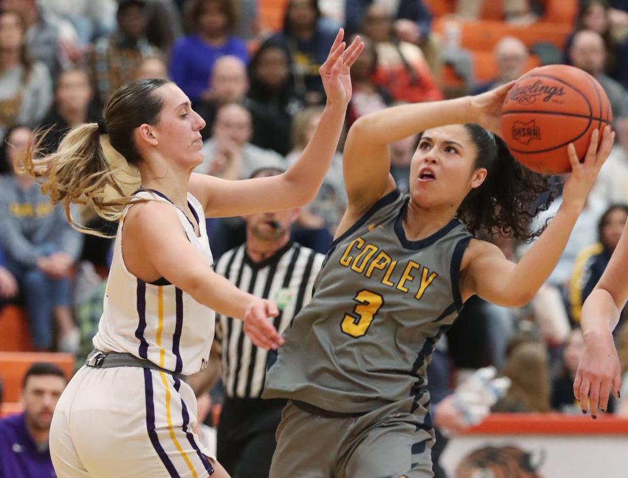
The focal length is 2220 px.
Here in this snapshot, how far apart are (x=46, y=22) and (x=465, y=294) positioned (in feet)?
36.5

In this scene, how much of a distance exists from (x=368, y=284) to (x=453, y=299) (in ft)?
0.99

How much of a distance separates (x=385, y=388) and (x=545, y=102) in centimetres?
110

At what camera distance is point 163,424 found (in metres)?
6.68

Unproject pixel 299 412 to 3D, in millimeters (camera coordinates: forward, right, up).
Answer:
(7676, -51, -602)

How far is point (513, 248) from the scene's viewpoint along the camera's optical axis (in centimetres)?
1655

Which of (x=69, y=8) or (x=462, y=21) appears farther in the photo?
(x=462, y=21)

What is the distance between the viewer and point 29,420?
12094mm

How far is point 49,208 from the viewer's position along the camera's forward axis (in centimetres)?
1525

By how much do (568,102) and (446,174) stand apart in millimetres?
682

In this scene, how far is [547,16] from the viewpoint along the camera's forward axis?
85.7 ft

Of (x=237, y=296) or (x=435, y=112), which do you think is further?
(x=435, y=112)

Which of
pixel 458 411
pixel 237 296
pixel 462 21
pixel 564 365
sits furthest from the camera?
pixel 462 21

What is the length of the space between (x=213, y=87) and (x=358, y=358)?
9.95 metres

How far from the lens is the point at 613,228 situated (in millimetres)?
15773

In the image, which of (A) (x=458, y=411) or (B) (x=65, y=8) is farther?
(B) (x=65, y=8)

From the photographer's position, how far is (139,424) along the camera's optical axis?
664cm

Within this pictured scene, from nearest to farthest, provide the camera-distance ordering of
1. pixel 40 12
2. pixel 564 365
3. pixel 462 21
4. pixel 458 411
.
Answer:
1. pixel 458 411
2. pixel 564 365
3. pixel 40 12
4. pixel 462 21

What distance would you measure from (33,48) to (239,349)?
8.37 m

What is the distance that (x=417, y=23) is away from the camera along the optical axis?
22734 millimetres

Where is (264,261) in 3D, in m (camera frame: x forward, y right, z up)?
(10.80, -0.24, -0.11)

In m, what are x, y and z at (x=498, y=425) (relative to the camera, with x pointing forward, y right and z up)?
(13.20, 1.10, -1.11)

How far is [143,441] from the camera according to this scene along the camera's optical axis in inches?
262
